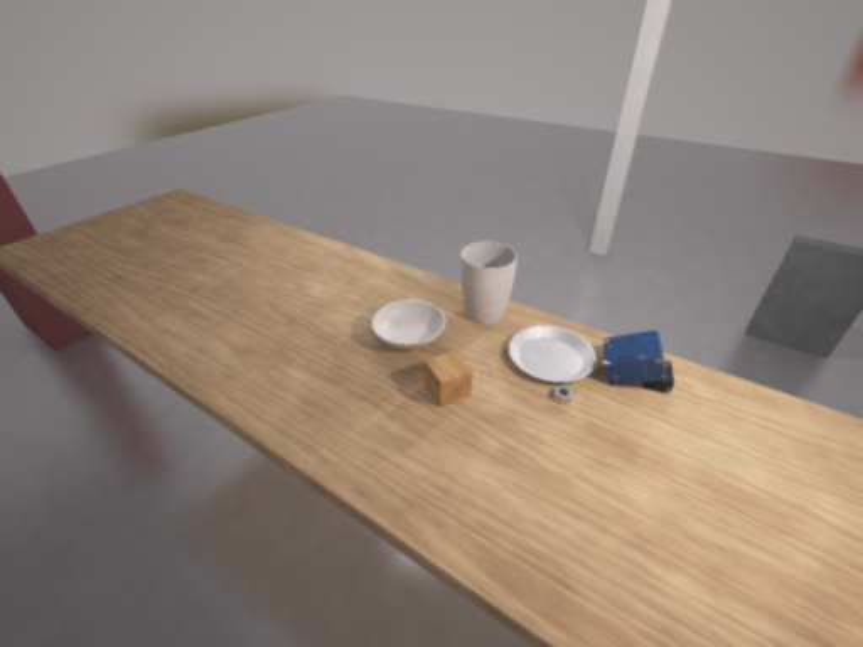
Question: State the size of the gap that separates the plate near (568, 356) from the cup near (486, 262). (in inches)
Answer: 2

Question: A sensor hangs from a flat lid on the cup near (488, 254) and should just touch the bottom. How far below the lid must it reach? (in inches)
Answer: 5

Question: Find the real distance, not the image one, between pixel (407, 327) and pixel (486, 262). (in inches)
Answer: 8

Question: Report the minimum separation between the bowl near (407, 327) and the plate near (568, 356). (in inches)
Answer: 5

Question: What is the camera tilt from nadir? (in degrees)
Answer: 53

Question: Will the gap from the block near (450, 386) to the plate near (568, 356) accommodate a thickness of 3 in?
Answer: yep

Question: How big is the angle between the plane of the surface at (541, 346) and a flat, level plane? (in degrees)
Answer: 1

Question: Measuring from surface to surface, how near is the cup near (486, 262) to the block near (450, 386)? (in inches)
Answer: 5

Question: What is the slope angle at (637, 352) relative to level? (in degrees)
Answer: 25

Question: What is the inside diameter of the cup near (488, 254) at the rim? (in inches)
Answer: 4

